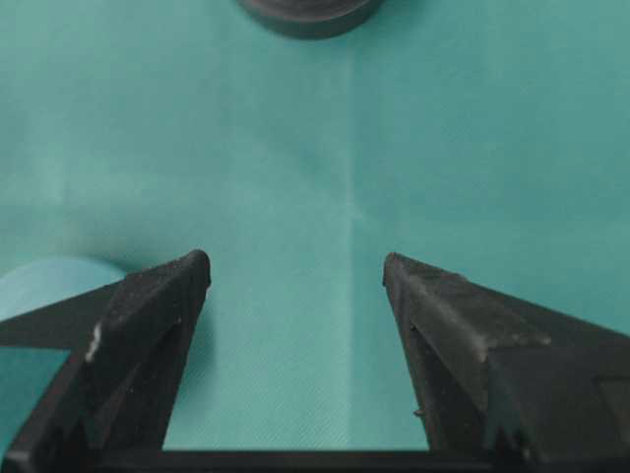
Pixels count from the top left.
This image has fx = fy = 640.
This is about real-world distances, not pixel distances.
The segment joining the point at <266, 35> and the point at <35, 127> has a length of 3.7 inches.
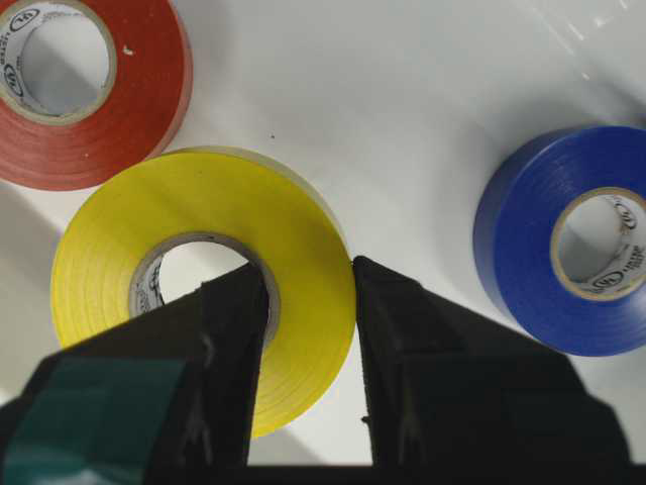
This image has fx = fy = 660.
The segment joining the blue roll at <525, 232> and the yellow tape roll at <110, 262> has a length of 5.0 inches.
